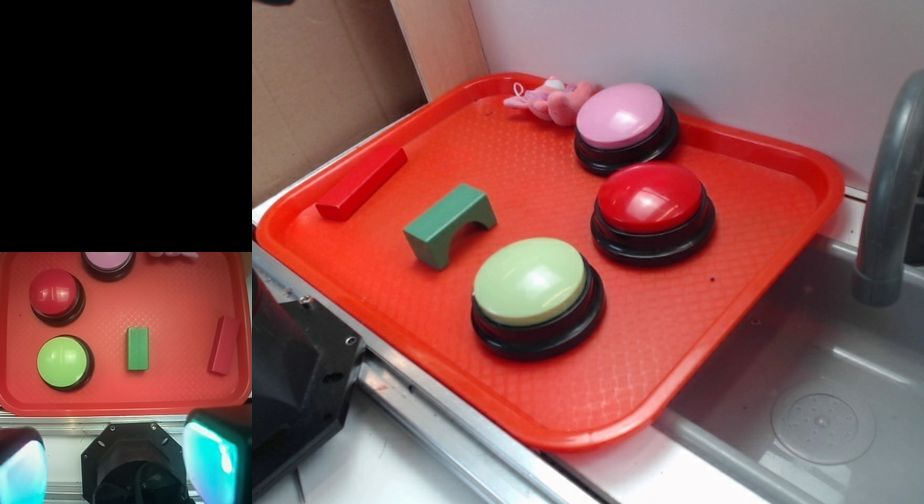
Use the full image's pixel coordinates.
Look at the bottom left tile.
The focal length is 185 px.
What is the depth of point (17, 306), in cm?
28.9
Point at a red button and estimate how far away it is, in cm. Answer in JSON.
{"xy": [56, 293], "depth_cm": 25.4}
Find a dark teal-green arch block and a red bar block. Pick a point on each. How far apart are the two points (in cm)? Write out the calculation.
Dark teal-green arch block: at (138, 348), depth ≈ 26.0 cm
Red bar block: at (223, 345), depth ≈ 27.7 cm
Difference across the image ≈ 13.5 cm
Depth difference = 27.7 − 26.0 = 1.7 cm
Total distance = √(difference across the image² + depth difference²) = √(13.5² + 1.7²) = 13.6 cm
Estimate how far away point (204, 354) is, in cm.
29.0
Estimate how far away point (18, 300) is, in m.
0.29
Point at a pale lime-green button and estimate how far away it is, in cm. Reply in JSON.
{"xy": [62, 362], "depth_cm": 25.5}
